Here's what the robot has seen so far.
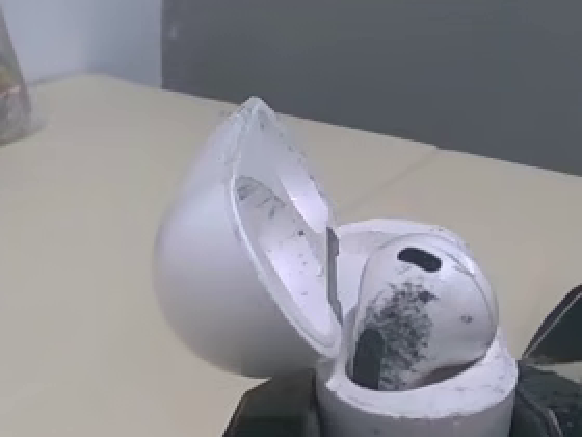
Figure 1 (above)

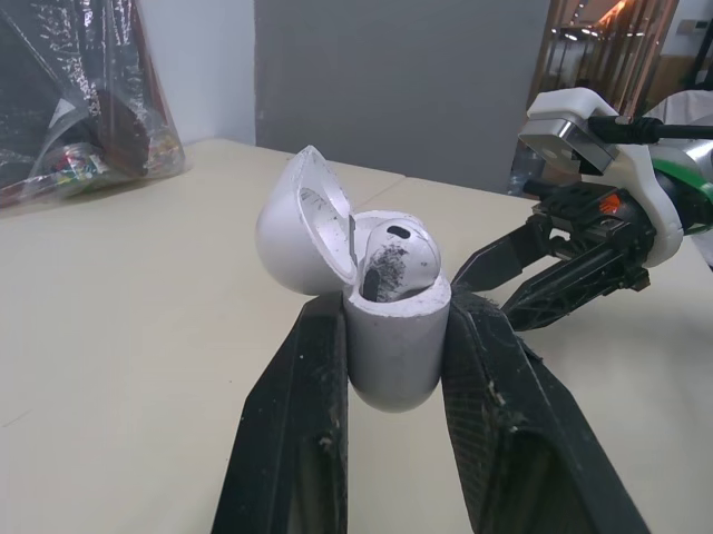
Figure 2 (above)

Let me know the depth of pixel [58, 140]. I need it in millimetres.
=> 459 millimetres.
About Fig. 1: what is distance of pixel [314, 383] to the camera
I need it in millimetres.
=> 80 millimetres.
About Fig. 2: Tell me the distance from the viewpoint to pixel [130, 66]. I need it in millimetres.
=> 528 millimetres.
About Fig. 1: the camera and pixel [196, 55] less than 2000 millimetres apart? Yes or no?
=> Yes.
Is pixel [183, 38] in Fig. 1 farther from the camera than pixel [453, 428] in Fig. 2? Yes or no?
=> Yes.
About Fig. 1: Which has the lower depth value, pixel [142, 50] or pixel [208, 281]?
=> Pixel [208, 281].
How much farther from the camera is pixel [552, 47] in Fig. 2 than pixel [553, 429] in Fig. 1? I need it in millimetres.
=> 652 millimetres.
